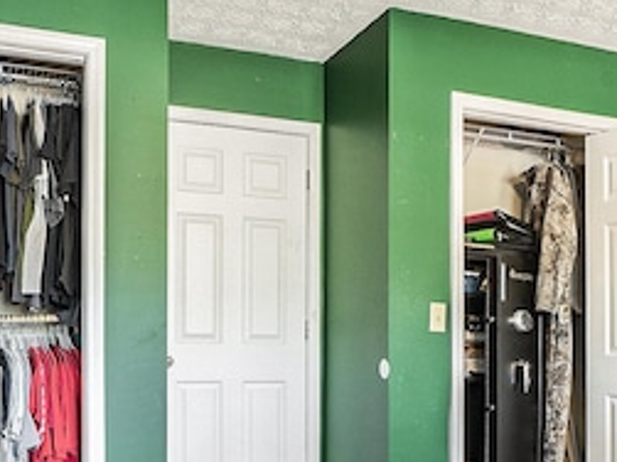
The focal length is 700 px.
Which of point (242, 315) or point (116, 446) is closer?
point (116, 446)

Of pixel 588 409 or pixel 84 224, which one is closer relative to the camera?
pixel 84 224

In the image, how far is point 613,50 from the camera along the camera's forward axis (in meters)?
3.80

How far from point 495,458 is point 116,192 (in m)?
2.17

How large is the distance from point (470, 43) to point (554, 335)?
1.52m

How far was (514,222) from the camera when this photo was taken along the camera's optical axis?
12.4 feet

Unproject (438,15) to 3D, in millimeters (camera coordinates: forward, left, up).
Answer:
(3453, -598, 960)

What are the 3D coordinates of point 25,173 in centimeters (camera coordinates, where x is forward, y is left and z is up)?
(301, 119, 22)

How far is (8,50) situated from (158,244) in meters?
0.91

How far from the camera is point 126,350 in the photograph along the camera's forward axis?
2.71m

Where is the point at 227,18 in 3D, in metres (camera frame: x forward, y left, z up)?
(3.43, 0.38, 0.95)

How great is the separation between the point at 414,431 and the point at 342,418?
1.63 feet

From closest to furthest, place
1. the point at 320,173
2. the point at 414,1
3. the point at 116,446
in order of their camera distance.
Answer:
the point at 116,446, the point at 414,1, the point at 320,173

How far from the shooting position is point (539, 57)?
3655 mm

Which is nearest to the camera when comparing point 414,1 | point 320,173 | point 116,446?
point 116,446

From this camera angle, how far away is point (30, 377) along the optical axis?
286cm

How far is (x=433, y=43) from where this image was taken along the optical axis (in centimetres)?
344

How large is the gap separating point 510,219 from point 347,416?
134 cm

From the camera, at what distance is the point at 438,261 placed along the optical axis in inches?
130

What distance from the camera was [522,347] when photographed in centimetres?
355

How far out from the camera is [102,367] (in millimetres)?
2643

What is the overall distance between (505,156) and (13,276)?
279cm

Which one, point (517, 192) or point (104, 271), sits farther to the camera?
point (517, 192)
